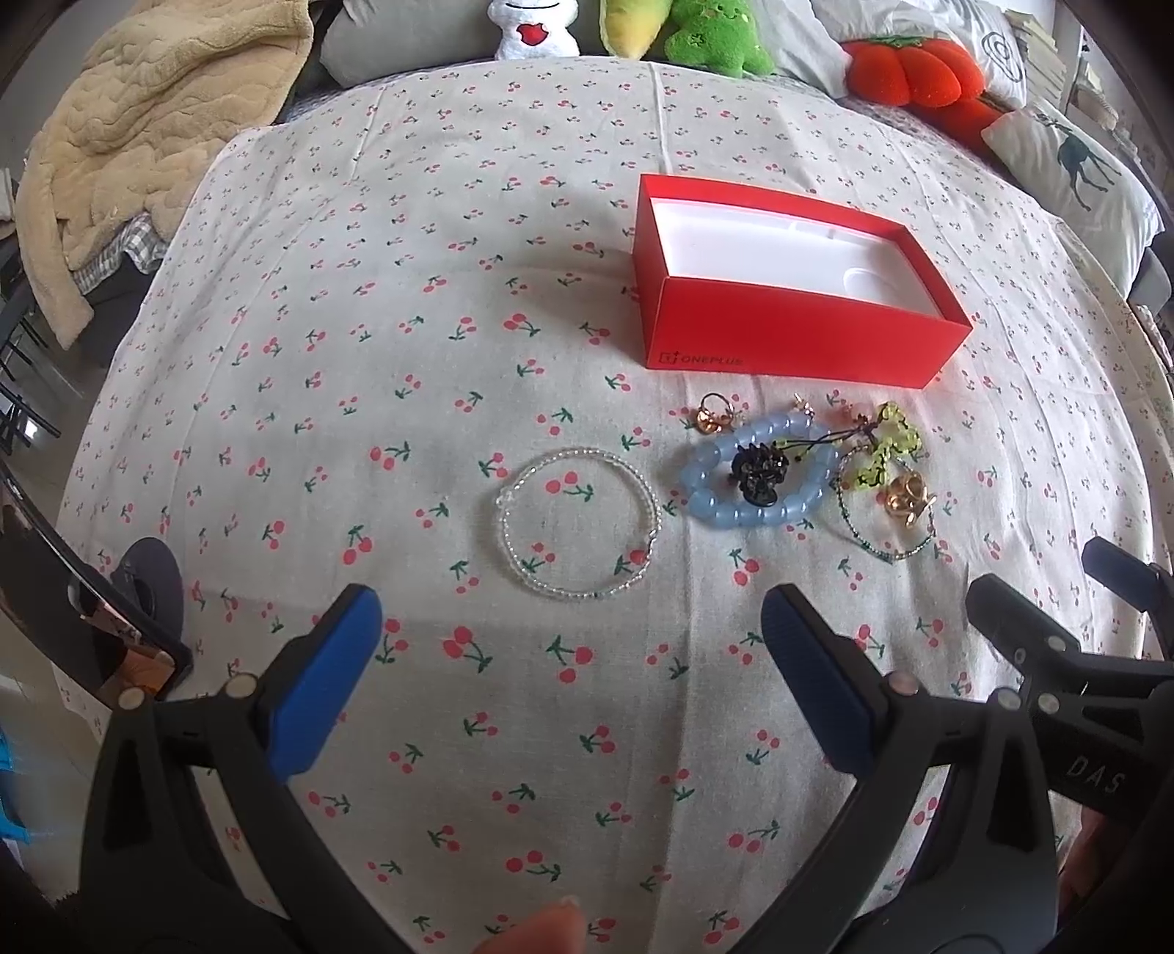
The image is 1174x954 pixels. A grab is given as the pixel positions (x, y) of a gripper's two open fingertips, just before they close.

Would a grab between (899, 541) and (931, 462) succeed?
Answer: Yes

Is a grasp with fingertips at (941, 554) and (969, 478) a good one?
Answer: No

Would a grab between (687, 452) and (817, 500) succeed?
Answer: Yes

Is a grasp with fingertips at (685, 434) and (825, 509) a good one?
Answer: Yes

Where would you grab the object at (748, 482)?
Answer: [[681, 495], [819, 459]]

